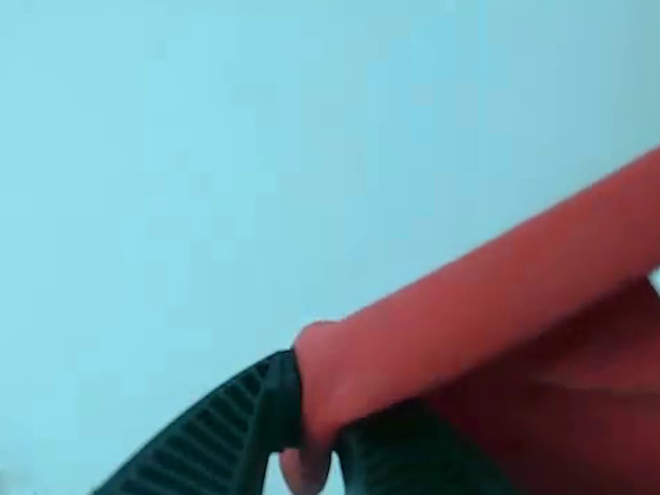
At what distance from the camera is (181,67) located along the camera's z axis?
0.461 meters

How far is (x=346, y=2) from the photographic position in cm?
47.9

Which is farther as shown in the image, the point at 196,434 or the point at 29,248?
the point at 29,248

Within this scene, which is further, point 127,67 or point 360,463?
point 127,67

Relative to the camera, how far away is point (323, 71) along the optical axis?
48.9 centimetres

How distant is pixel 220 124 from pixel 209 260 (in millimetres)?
107

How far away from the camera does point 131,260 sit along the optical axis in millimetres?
488

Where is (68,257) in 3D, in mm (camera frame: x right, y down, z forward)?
(-196, 8, 475)

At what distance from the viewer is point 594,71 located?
54.3cm

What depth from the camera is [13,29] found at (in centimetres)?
42.5

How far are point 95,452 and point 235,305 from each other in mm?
171

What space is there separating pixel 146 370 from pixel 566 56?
0.437m

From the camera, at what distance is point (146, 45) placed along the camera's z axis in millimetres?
450

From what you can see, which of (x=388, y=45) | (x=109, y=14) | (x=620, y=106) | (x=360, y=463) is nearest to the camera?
(x=360, y=463)

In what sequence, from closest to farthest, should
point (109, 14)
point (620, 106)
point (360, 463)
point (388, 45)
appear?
point (360, 463) < point (109, 14) < point (388, 45) < point (620, 106)

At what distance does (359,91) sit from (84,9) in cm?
20.4

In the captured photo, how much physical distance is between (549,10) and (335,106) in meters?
0.196

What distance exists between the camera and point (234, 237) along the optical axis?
0.504m

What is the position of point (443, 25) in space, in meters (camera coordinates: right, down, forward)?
(0.091, -0.176, 0.504)

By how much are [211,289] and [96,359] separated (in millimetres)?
106

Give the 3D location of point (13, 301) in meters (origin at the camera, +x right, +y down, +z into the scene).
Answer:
(-0.236, 0.040, 0.473)

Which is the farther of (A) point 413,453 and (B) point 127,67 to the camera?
(B) point 127,67

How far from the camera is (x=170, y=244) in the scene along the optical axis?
1.612ft
